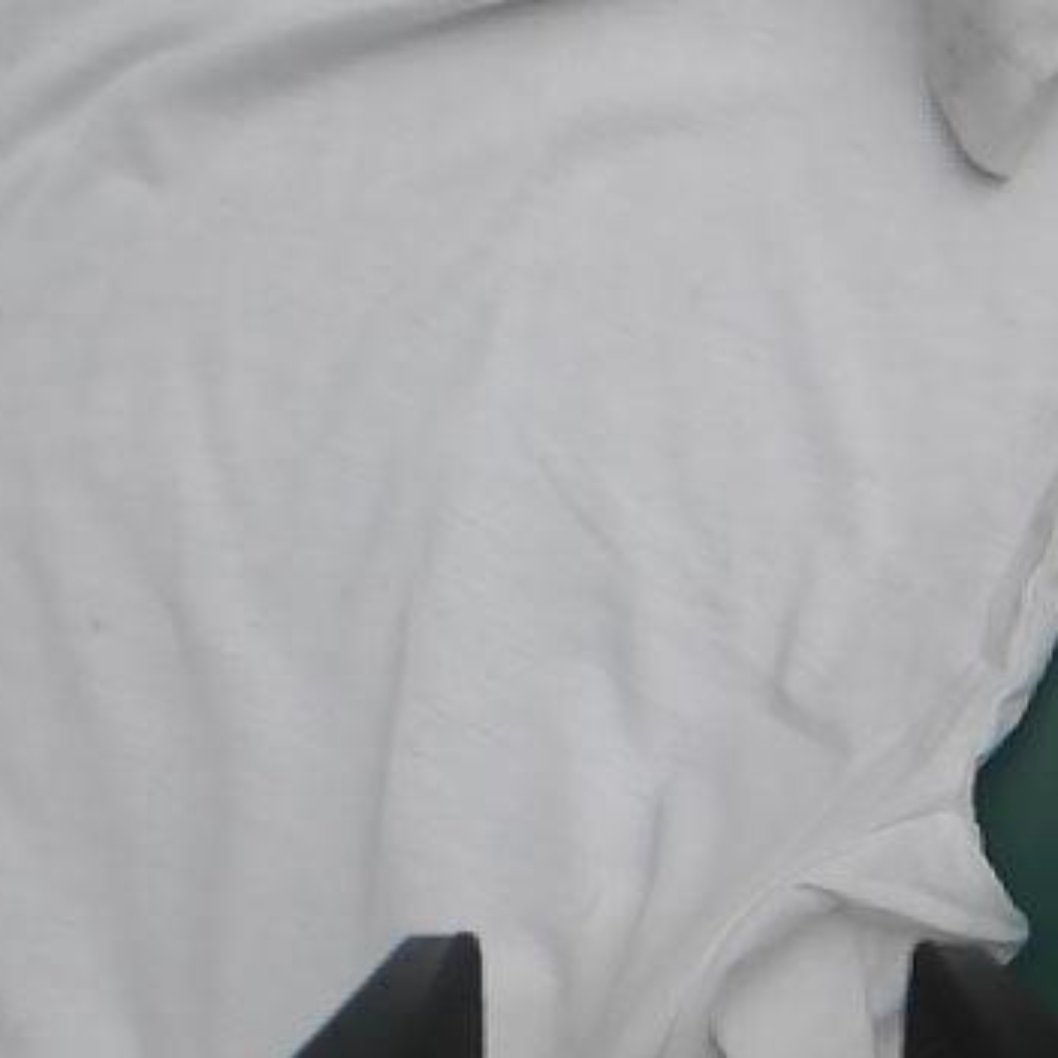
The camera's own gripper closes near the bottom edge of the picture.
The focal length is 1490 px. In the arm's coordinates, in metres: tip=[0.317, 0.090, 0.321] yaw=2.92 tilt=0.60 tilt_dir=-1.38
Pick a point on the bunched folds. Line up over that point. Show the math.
Bunched folds: at (845, 1041)
Spot straight below the gripper: (943, 978)
Offset right in the picture ≈ -0.022 m
Offset up in the picture ≈ -0.014 m
Picture right, in the arm's axes = (cos(yaw), sin(yaw)) = (cos(2.92), sin(2.92)) = (-0.976, 0.220)
Picture up, in the arm's axes = (-sin(yaw), cos(yaw)) = (-0.220, -0.976)
Move = offset right × picture right + offset up × picture up = -0.022 × (-0.976, 0.220) + (-0.014) × (-0.220, -0.976) = (0.025, 0.009) m
Target = tip + move = (0.317, 0.090) + (0.025, 0.009) = (0.342, 0.099) m
Distance to move = √(0.025² + 0.009²) = 0.027 m
Lined up already (within 0.02 m)? 0.027 ≥ 0.02, so no
